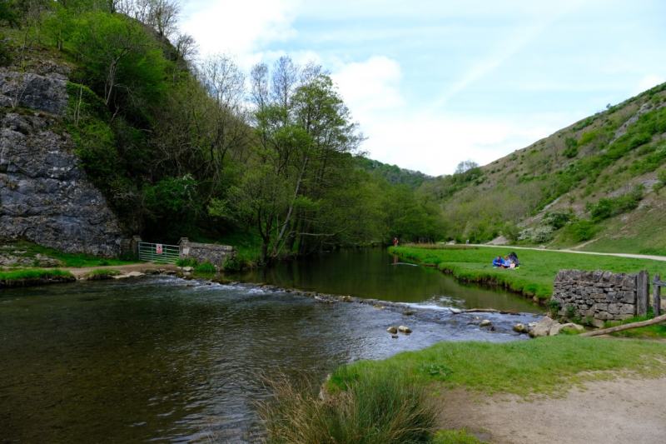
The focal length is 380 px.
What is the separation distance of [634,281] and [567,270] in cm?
248

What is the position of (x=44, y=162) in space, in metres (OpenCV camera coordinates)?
(-22.55, -4.62, 29.92)

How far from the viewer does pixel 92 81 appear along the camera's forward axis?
38344 millimetres

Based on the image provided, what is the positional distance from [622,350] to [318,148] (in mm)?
32940

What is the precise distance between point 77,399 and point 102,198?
27.8 m

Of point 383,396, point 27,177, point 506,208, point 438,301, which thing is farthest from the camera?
point 506,208

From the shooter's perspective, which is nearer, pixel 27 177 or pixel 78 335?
pixel 78 335

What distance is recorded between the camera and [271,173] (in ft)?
115

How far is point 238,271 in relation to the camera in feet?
104

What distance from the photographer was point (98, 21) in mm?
36156

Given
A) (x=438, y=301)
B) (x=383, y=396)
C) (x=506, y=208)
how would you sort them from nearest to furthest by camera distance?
(x=383, y=396) → (x=438, y=301) → (x=506, y=208)

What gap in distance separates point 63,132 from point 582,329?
37.7m

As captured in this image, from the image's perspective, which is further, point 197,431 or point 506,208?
point 506,208

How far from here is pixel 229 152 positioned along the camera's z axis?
48.4m

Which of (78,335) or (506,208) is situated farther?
(506,208)

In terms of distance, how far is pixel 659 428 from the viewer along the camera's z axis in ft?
19.4

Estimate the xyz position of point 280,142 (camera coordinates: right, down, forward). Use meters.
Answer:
(-5.11, -7.64, 36.97)

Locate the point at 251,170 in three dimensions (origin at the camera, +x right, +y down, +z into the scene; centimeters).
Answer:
(-745, -474, 3512)

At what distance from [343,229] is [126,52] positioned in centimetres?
2773

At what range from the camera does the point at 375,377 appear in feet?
18.4

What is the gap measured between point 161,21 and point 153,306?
49544 mm

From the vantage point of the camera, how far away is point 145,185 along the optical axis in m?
36.3

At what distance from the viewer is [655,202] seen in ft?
128
